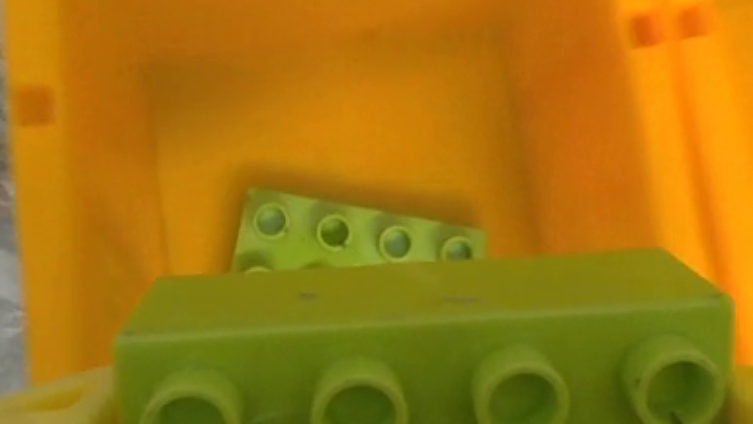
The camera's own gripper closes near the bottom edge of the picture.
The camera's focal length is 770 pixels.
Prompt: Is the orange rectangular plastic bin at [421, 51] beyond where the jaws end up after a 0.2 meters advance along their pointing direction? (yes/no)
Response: No.

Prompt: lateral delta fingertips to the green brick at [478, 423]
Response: 0.005 meters to the right.

